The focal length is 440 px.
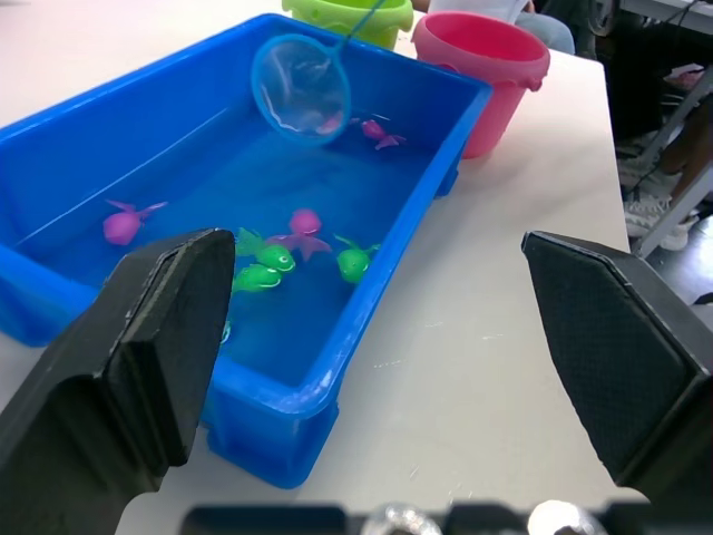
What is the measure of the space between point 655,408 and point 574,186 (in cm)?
36.9

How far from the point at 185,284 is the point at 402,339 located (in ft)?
0.573

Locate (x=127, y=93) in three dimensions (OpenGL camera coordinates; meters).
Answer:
(-0.126, 0.097, -0.242)

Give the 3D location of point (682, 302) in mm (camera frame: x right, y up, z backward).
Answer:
(49, -6, -64)

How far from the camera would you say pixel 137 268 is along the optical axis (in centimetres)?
6.8

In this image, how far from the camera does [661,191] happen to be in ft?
4.398

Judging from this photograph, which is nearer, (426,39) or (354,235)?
(354,235)

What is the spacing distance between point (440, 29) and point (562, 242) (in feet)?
1.166

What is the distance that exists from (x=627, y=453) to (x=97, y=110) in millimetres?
266

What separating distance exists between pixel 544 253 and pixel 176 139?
0.271m

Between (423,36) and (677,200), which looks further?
(677,200)

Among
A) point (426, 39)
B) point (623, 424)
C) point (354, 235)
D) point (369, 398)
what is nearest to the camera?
point (623, 424)

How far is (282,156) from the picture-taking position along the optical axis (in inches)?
12.46

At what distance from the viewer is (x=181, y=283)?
0.216 feet

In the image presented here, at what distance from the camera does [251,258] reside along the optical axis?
0.787 feet

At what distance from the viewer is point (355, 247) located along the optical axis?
10.03 inches

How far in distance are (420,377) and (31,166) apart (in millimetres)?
216

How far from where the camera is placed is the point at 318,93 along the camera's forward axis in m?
0.302

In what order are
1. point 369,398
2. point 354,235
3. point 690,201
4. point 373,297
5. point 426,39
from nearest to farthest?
point 373,297 < point 369,398 < point 354,235 < point 426,39 < point 690,201

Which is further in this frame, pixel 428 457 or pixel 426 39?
pixel 426 39

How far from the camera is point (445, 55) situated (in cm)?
31.9

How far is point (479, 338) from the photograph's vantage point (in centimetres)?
24.2

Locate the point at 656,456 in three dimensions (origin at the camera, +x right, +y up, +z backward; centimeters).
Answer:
(4.4, -2.8, -6.2)
